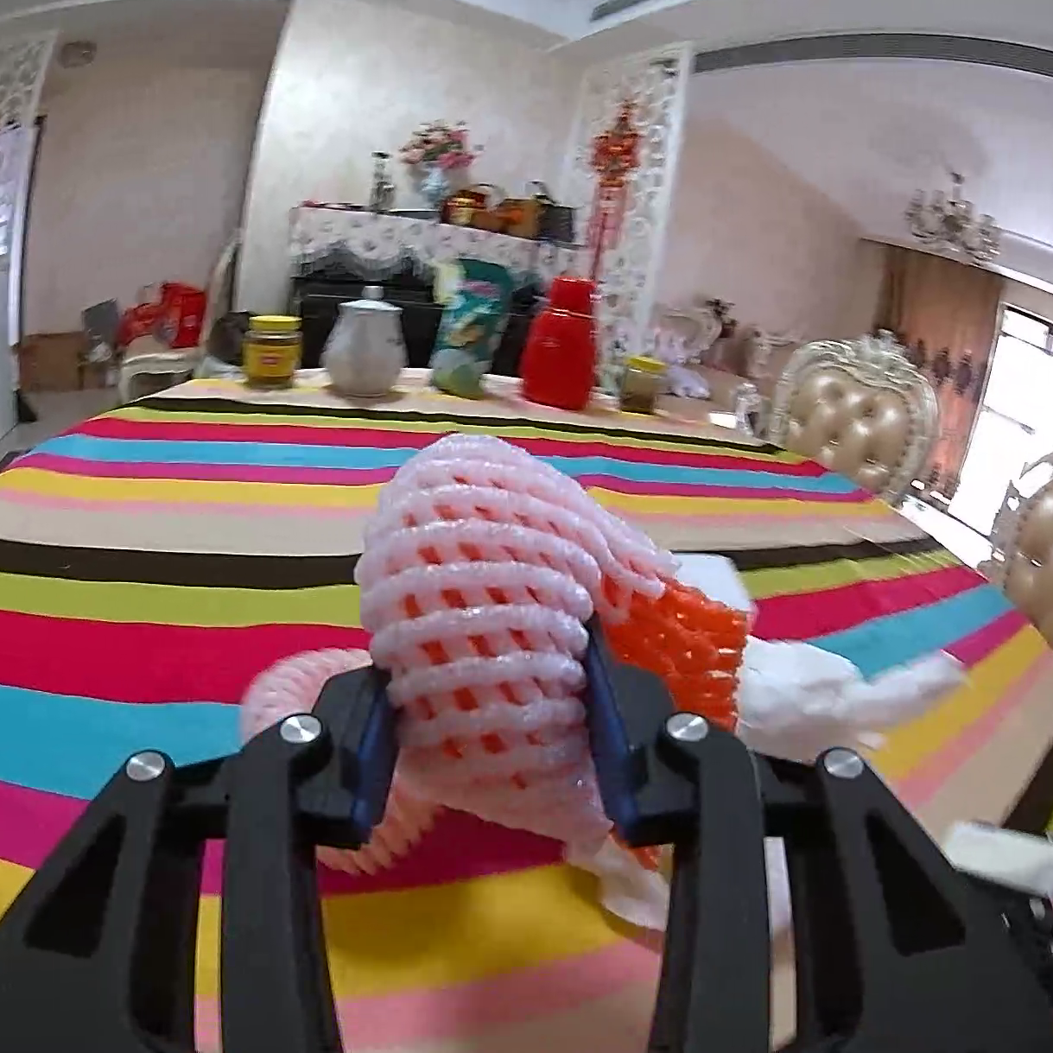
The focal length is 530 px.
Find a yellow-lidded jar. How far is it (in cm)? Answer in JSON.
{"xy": [274, 337], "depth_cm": 76.8}
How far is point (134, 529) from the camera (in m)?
0.363
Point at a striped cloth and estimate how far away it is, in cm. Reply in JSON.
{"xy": [97, 610], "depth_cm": 27.0}
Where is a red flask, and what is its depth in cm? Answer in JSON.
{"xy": [562, 349], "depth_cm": 93.6}
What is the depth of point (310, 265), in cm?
220.1
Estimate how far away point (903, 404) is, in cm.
111.6
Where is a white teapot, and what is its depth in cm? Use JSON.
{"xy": [365, 352], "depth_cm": 76.4}
